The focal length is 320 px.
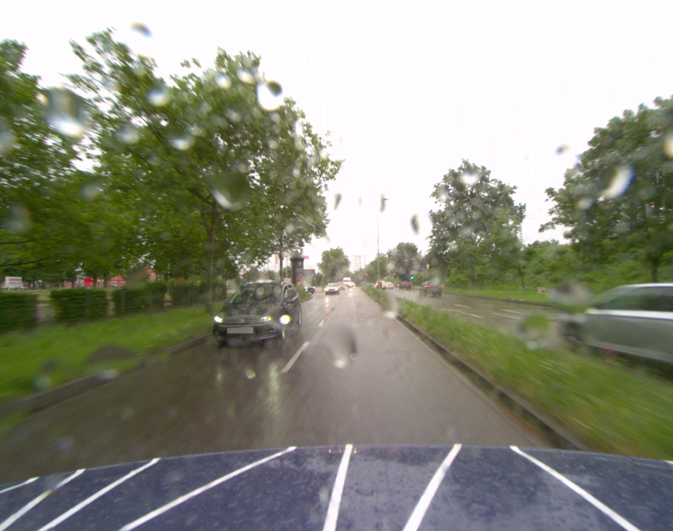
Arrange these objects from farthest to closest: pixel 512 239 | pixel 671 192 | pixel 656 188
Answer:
pixel 512 239 > pixel 656 188 > pixel 671 192

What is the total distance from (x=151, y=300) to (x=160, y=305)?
41.6 inches

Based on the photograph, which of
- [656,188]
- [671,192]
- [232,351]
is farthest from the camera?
[656,188]

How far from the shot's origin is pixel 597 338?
223 inches

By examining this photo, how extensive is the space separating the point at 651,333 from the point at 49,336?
14.7 metres

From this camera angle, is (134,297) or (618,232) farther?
(134,297)

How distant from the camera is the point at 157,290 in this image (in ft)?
73.9

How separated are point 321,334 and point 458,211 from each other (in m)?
47.4

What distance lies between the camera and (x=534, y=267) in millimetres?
41609

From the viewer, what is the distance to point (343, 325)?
1231 cm

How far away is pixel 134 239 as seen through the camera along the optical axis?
2374cm

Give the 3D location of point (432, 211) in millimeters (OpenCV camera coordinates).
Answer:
(16094, -8901, 53375)

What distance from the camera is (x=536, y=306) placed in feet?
70.9

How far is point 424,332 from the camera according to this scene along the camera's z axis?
29.2 ft

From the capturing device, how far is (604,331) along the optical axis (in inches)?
215

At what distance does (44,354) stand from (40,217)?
9.18 m

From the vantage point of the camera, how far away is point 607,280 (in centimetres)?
2664

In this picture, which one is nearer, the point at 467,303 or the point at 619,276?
the point at 467,303

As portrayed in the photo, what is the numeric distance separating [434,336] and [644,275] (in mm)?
27275

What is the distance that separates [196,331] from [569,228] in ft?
66.6

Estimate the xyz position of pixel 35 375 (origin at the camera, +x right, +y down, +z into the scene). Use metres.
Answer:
(-4.98, 1.84, 5.45)

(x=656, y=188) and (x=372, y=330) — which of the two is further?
(x=656, y=188)

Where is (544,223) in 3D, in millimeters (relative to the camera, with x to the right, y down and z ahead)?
(22368, -4421, 33848)
